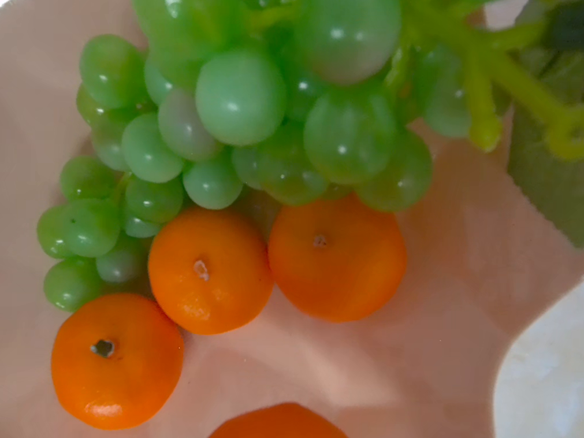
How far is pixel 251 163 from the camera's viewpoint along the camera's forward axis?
0.108m

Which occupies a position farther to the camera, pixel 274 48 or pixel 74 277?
pixel 74 277

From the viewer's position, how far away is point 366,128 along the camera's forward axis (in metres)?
0.081

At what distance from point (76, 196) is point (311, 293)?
0.295 ft

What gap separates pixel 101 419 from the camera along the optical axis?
0.398 feet

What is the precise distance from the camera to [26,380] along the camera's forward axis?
0.136 m

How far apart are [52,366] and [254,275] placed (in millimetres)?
73

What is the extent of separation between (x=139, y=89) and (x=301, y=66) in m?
0.063

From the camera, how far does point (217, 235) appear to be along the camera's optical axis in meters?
0.129

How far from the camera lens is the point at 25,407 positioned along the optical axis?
0.132 metres

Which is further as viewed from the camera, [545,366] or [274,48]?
[545,366]

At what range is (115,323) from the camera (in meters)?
0.125

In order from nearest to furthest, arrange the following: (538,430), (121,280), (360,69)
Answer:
(360,69), (121,280), (538,430)

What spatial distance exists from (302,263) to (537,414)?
0.132 metres

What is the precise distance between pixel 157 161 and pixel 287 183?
0.041 metres

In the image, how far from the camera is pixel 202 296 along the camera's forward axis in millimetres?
127

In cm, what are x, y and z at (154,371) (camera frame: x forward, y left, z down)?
(12.8, 4.7, 4.9)

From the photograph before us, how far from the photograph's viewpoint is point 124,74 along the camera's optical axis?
0.120 meters

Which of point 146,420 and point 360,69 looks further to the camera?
point 146,420

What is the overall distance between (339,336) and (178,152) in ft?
0.259

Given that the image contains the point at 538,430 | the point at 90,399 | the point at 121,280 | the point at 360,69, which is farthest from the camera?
the point at 538,430

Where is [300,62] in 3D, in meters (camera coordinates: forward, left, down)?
(0.084, -0.002, -0.030)

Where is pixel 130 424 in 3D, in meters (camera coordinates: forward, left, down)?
(0.126, 0.055, 0.066)
